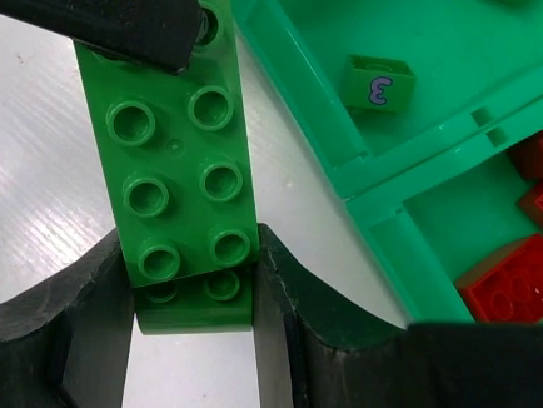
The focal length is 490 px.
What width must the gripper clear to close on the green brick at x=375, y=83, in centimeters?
Close to 3.3 cm.

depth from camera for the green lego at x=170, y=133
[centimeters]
Depth: 10.6 cm.

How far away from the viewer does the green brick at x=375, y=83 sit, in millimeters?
The green brick at x=375, y=83 sits about 236 mm away.

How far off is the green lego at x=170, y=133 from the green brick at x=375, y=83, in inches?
roughly 6.3 in

